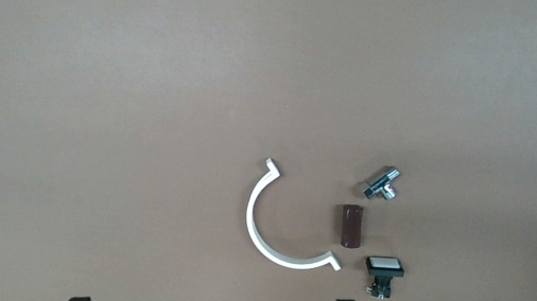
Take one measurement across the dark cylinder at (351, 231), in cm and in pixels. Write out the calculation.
True size ~ 6.4 cm
Opposite edges: (350, 247), (353, 205)
Size in the image = sqrt((353 - 350)**2 + (247 - 205)**2) = 42 px
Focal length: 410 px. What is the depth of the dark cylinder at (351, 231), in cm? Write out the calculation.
Depth = focal length * true size / size in the image = 410 * 6.4 / 42 = 62.5 cm
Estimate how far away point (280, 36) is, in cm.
59.5
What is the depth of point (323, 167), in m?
0.62
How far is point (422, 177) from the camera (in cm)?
60.8
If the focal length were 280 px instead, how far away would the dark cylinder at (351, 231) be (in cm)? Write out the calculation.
Depth = focal length * true size / size in the image = 280 * 6.4 / 42 = 42.7 cm
